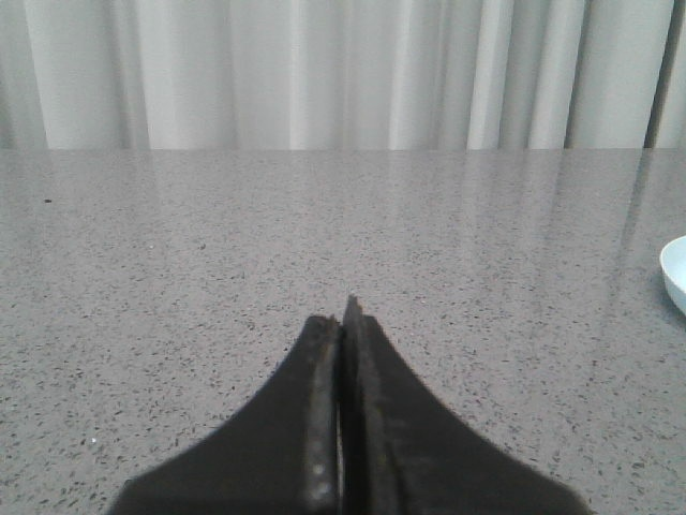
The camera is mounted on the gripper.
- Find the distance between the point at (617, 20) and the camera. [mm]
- roughly 674 mm
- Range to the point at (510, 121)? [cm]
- roughly 72 cm
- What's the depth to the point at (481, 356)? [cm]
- roughly 27 cm
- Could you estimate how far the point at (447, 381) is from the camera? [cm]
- roughly 25 cm
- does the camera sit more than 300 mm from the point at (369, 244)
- yes
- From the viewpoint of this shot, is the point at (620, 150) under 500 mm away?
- no
